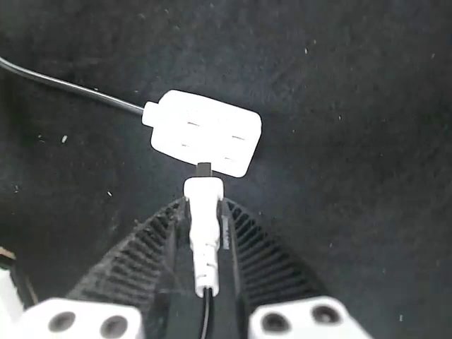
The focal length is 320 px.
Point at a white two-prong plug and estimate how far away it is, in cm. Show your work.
Position in the image: (203, 193)
Edge pixels: (203, 177), (203, 289)
Size in pixels = 289 - 177 = 112 px
Real size ≈ 4.4 cm
Depth = focal length · real size / size in pixels = 320 · 4.4 / 112 = 12.6 cm
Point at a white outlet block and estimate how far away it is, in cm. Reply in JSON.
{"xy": [205, 138], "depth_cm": 15.1}
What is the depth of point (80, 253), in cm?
20.6
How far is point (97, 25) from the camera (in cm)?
15.1
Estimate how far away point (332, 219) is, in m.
0.187
